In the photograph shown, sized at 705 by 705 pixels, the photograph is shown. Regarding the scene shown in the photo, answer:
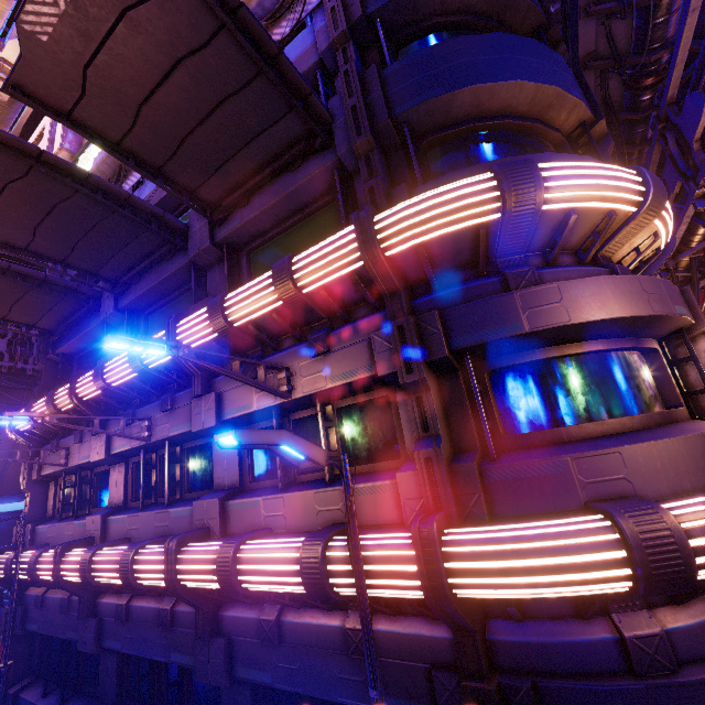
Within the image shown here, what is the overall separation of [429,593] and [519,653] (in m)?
1.42

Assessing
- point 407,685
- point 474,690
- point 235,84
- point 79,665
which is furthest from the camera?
point 79,665

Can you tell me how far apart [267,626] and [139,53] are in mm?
9928

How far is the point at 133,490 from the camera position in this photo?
1038cm

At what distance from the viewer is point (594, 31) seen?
8.97 meters

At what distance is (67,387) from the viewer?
10.7m

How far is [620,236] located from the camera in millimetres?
5762

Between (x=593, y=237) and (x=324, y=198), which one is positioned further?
(x=324, y=198)

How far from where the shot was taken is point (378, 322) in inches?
239

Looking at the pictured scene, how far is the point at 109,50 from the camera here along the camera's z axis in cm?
575

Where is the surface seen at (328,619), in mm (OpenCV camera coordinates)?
(-380, 4283, 5652)

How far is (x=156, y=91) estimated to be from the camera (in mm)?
6477

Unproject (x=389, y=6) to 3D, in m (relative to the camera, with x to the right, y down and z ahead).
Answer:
(0.79, -7.37, 7.50)

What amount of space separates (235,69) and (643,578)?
9261 mm

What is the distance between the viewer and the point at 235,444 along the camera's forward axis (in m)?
3.59

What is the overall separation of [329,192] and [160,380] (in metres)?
6.34

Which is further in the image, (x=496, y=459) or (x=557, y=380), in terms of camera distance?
(x=557, y=380)

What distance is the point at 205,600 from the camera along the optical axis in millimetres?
6766

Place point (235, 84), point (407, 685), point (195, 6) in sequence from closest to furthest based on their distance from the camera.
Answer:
point (407, 685)
point (195, 6)
point (235, 84)

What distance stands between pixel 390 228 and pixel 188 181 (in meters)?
5.79

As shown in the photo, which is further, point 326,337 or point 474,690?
point 326,337

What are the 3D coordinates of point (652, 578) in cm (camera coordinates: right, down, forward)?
(292, 220, 343)

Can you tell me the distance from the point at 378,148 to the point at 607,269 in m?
4.62
